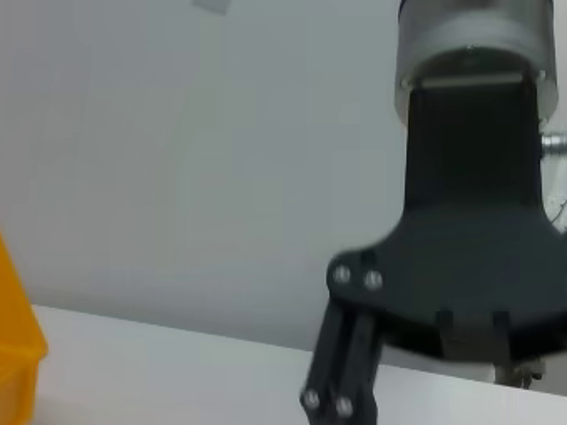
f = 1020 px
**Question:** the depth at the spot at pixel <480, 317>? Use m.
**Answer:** Around 0.330 metres.

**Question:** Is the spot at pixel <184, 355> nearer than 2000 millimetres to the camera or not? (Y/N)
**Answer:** Y

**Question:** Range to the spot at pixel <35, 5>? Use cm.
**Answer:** Approximately 82.0 centimetres.

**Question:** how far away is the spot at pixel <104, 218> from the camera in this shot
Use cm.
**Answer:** 83.6 centimetres, roughly.

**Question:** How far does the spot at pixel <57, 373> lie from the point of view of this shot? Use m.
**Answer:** Close to 0.663 metres.

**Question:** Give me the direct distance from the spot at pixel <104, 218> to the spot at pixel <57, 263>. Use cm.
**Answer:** It's about 5.8 centimetres.

